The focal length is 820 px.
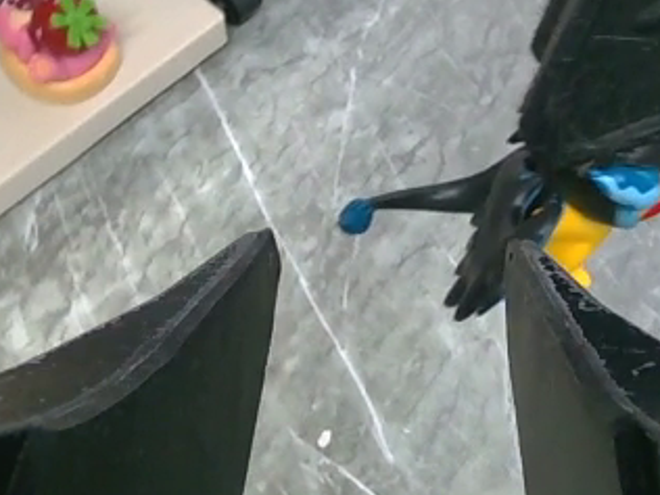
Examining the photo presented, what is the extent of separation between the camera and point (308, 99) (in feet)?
1.532

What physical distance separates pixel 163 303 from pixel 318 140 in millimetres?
350

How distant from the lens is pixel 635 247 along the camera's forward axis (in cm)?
44.2

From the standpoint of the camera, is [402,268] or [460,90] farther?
[460,90]

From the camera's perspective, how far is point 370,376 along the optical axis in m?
0.402

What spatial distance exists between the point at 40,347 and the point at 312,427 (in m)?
0.130

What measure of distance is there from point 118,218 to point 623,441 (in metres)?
0.386

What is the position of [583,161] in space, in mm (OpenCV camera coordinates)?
(50, -17, 155)

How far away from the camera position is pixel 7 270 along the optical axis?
0.412m

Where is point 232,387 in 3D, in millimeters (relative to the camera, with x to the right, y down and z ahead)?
(-14, 20, 123)

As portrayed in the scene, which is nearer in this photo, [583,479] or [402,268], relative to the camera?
[583,479]

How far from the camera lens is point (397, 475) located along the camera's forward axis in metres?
0.383

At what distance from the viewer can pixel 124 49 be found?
1.439 feet

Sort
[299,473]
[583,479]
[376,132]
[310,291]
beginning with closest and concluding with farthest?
1. [583,479]
2. [299,473]
3. [310,291]
4. [376,132]

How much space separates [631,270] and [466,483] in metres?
0.148

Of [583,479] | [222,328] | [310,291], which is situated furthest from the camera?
[310,291]

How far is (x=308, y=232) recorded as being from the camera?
0.431m

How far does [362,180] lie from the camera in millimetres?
447

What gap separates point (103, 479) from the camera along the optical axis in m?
0.077

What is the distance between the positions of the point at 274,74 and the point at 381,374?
18.5cm

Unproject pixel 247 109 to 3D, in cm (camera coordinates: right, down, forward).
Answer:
(-4.6, -7.8, 46.1)

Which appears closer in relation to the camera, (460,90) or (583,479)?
(583,479)
